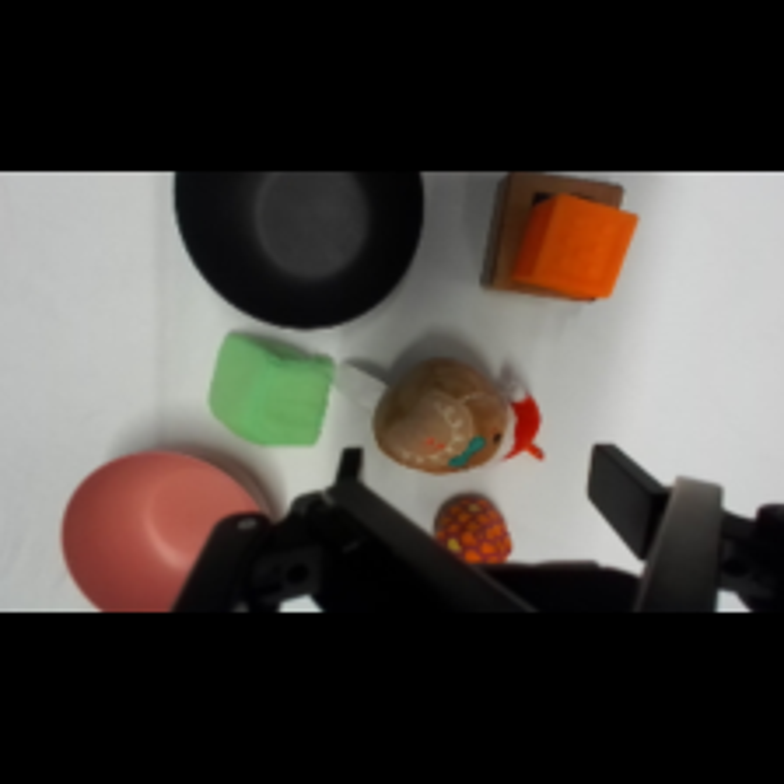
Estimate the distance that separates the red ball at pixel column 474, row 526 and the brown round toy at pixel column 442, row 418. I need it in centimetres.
Approximately 11.8 centimetres.
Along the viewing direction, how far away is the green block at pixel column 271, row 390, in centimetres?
Approximately 34.3 centimetres.
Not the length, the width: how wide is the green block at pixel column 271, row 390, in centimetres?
Approximately 9.9 centimetres.
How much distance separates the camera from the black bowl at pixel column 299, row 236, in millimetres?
Approximately 358 millimetres.
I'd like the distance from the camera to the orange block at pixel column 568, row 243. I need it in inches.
Approximately 11.1 inches.
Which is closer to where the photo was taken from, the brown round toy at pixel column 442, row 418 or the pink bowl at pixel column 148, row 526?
The brown round toy.
